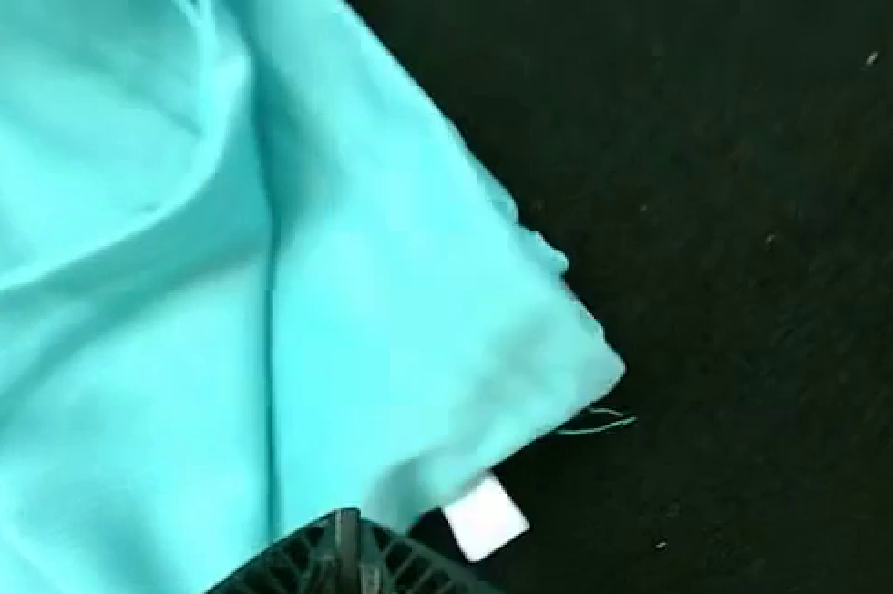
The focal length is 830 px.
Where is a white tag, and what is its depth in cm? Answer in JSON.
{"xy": [491, 518], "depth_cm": 17.8}
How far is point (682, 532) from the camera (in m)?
0.185
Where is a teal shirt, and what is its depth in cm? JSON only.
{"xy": [137, 308], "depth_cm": 15.7}
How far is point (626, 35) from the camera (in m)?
0.148
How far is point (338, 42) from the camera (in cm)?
13.9
